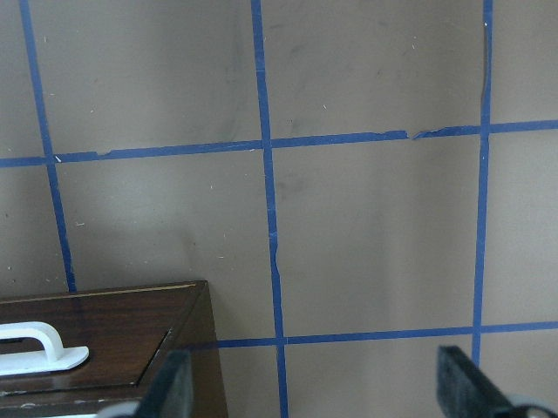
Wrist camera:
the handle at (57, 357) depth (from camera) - 12.6 inches
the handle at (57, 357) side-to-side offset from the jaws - left 7.5 inches
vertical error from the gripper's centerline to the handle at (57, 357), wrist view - down 3.0 inches
